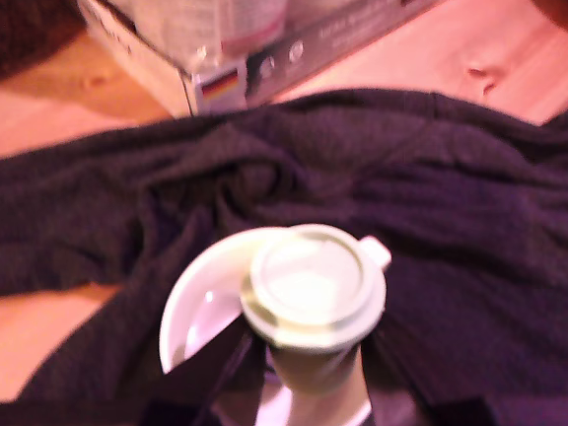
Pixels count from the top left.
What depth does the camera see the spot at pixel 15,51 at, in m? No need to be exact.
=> ~0.31 metres
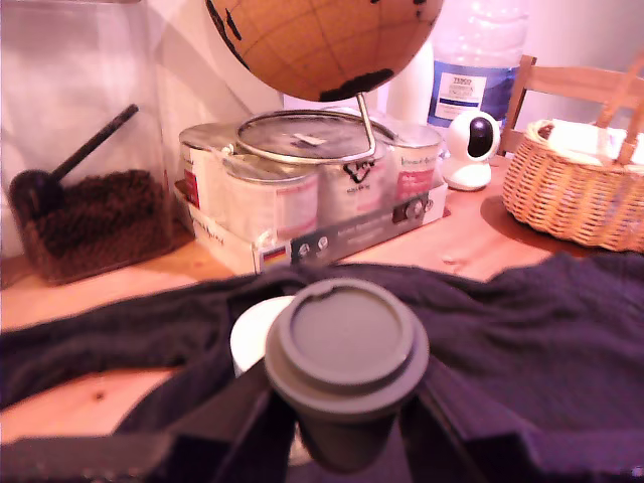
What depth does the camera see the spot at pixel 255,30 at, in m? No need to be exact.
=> ~0.40 metres
